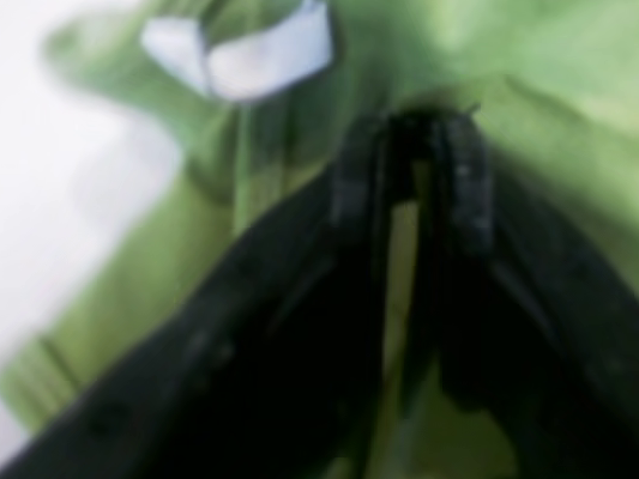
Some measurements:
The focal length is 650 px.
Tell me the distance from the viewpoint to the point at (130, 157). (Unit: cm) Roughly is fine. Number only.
13
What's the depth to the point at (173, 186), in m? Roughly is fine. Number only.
0.13
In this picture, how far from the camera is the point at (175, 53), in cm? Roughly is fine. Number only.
13
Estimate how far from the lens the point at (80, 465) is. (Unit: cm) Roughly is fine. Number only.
6
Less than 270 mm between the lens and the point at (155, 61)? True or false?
True
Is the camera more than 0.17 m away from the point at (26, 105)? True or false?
False
